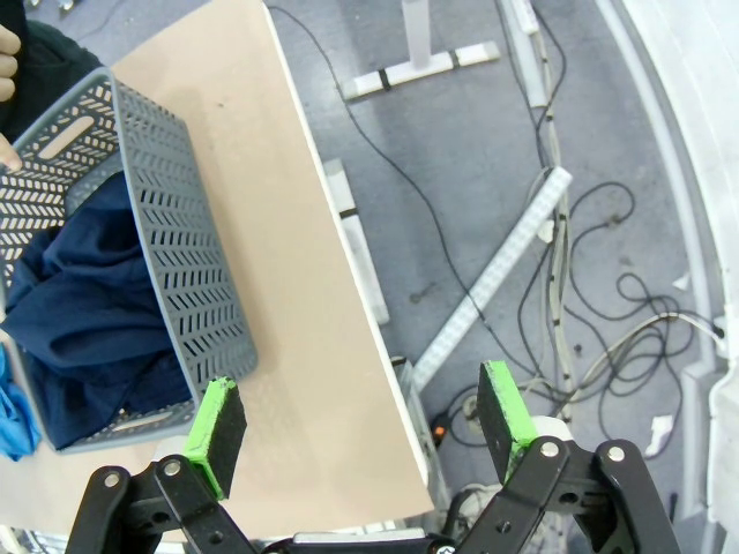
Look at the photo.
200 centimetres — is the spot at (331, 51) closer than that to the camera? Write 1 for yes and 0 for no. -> 1
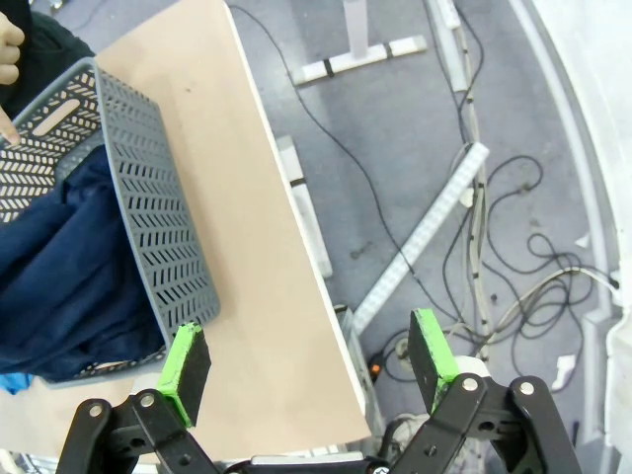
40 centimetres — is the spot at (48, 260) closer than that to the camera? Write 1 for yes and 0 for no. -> 1
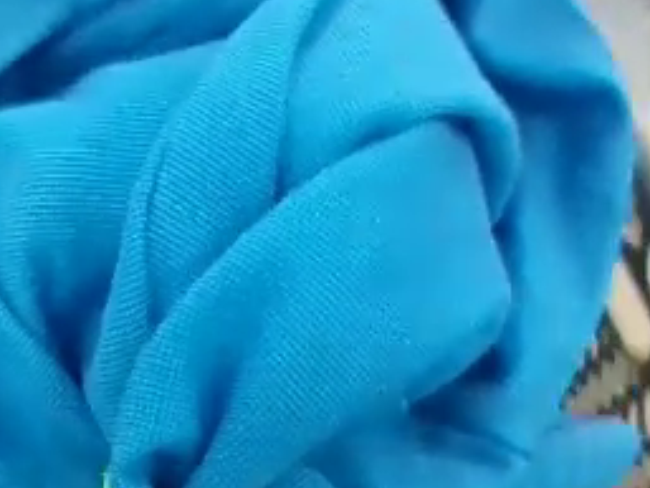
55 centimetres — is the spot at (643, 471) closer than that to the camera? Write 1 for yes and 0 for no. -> 1
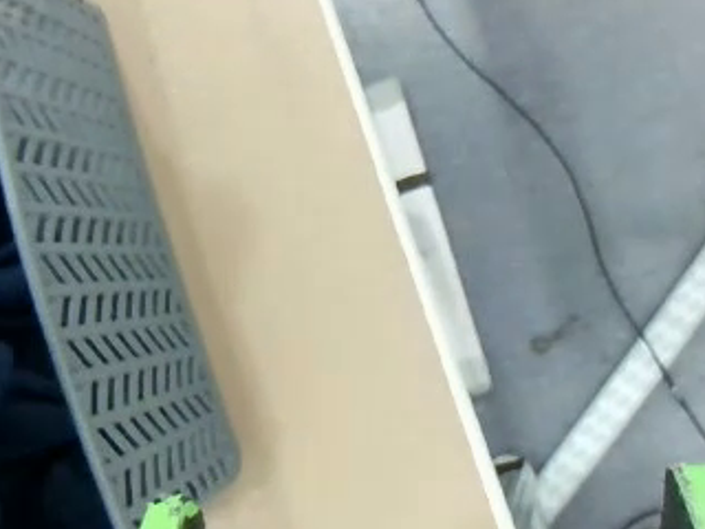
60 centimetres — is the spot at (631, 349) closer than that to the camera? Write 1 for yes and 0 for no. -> 0
